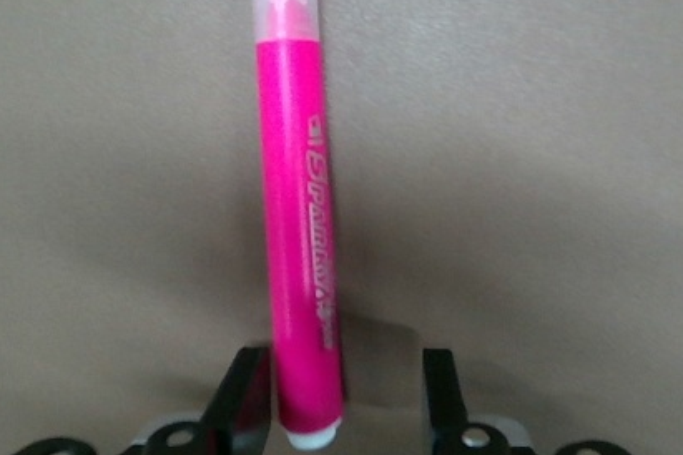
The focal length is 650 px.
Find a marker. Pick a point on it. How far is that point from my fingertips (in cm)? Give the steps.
Where the fingertips would meet: pixel (343, 386), depth ≈ 16.4 cm
Marker: pixel (299, 205), depth ≈ 14.6 cm
Forward = object depth − fingertip depth = 14.6 − 16.4 = -1.8 cm
Right of the fingertips ≈ -0.9 cm
Down from the fingertips ≈ -4.8 cm
Straight-line distance = √(forward² + right² + down²) = √((-1.8)² + (-0.9)² + (-4.8)²) = 5.2 cm
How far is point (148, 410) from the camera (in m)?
0.159
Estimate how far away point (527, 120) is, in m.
0.150
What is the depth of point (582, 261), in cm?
15.2
